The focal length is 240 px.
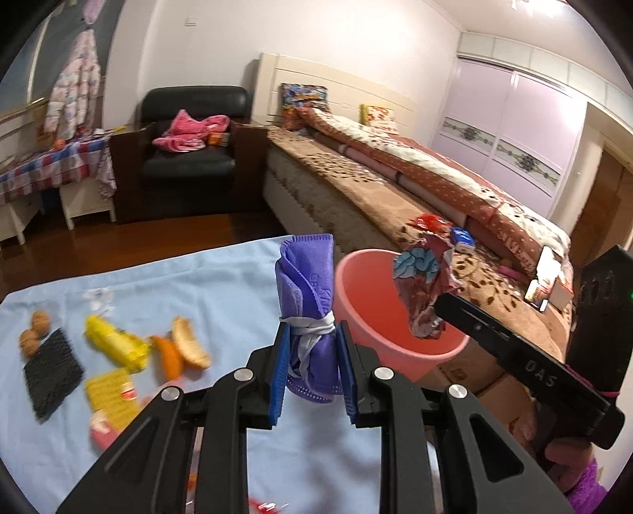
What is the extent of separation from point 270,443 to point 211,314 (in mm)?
168

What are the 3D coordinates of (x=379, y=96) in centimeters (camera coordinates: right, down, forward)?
(63.4, -167.5, 187.7)

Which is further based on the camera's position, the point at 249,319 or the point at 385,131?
the point at 385,131

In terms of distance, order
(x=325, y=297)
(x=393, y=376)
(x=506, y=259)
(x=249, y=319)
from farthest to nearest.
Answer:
(x=506, y=259)
(x=249, y=319)
(x=325, y=297)
(x=393, y=376)

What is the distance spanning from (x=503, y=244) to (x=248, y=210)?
4.421 ft

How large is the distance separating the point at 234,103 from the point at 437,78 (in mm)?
2430

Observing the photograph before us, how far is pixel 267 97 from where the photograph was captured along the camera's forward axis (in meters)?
1.511

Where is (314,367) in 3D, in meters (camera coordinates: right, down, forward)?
(0.000, 0.047, 0.109)

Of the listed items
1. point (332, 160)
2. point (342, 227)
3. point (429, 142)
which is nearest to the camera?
point (342, 227)

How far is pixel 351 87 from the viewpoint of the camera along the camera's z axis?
5.595 feet

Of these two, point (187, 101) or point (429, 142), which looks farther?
point (429, 142)

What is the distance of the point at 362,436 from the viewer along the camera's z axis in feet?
0.652

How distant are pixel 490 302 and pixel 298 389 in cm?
47.1

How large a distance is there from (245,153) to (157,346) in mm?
1261

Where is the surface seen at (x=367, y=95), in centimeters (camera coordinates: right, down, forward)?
(49.0, -161.7, 181.6)

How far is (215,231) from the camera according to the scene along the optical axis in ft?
4.084

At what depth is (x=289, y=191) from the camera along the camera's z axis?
1.124 metres

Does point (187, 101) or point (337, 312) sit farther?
point (187, 101)

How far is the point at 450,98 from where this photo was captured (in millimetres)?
2196

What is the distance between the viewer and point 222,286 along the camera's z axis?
12.37 inches

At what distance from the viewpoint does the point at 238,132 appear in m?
1.122

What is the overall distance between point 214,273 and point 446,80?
346.3 cm

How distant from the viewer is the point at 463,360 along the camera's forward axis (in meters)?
0.445
